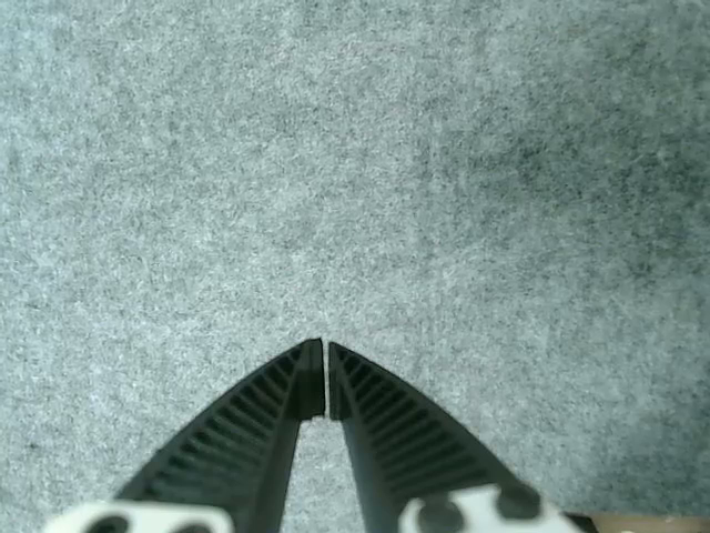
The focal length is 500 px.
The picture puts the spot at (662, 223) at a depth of 19.7 cm.
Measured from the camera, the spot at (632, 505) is 20.9 cm away.
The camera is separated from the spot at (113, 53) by 24.7 cm.
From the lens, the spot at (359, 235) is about 22.7 cm away.
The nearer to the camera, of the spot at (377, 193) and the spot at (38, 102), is the spot at (377, 193).
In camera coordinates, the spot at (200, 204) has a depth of 24.4 cm.
